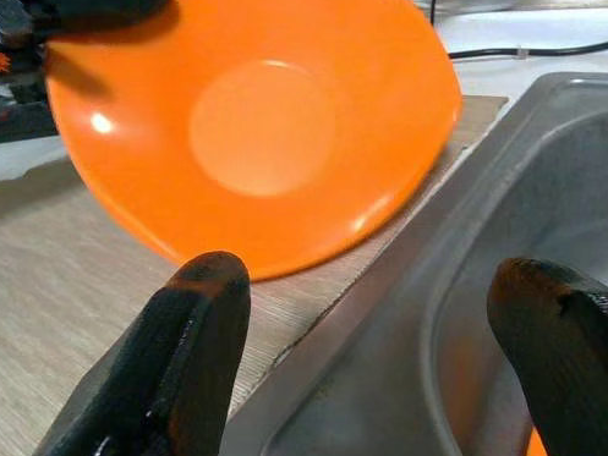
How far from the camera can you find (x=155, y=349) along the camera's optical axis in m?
0.068

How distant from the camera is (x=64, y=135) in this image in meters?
0.253

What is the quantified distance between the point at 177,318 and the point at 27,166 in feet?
1.444

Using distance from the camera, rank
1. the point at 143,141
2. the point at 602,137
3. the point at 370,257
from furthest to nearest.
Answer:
the point at 602,137 > the point at 143,141 > the point at 370,257

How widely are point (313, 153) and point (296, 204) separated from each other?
1.45 inches

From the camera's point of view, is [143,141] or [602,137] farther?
[602,137]

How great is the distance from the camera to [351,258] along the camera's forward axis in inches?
9.79

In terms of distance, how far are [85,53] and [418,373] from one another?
229mm

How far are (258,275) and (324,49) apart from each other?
150 mm

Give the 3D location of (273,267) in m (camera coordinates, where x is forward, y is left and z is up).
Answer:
(0.243, 0.015, -0.019)

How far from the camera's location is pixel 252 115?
0.977ft

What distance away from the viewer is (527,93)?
38.2cm

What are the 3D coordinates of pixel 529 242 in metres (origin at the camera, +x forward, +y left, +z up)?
(0.327, -0.153, -0.010)

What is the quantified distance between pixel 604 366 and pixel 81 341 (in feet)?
0.733

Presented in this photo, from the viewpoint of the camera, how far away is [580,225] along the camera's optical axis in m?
0.369

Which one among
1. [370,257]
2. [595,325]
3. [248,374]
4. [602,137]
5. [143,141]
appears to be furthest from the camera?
[602,137]

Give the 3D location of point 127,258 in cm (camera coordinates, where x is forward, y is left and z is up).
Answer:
(28.3, 9.9, -1.7)

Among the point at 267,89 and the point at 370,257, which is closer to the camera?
the point at 370,257

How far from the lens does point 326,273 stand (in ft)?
0.795

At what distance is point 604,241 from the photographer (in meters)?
0.378

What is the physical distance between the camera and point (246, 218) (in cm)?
27.1

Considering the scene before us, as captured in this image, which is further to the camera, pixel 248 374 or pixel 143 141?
pixel 143 141

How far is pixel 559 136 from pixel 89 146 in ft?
0.977
